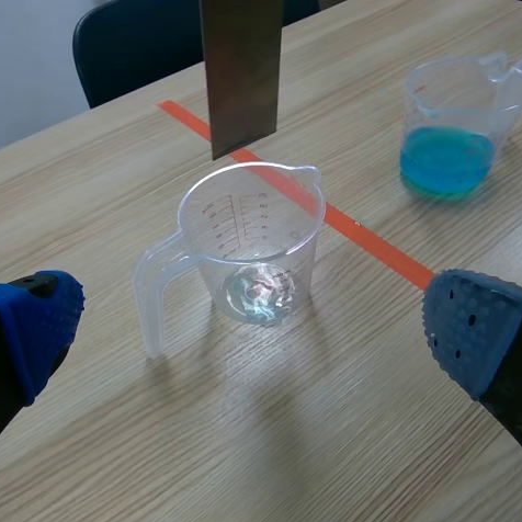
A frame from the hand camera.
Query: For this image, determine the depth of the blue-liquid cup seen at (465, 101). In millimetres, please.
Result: approx. 387 mm
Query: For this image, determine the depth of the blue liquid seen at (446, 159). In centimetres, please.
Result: approx. 35.9 cm
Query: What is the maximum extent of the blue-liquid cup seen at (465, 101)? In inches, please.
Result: approx. 4.6 in
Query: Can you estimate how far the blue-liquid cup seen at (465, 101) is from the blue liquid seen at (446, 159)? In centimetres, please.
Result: approx. 7.4 cm
